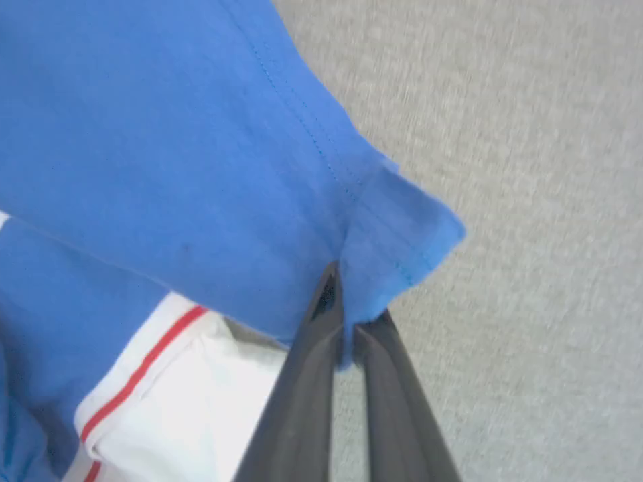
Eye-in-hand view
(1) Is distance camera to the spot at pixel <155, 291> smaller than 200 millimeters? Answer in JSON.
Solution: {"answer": true}
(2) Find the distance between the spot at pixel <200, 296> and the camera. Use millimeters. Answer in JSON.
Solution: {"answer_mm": 138}
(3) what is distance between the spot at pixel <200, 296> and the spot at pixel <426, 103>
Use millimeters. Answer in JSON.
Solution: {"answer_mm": 125}
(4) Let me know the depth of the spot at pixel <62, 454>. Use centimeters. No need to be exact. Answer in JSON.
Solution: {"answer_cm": 14}
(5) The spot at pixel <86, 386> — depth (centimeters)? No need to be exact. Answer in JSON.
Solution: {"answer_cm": 14}
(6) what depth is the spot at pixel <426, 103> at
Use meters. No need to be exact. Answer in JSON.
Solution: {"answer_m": 0.14}
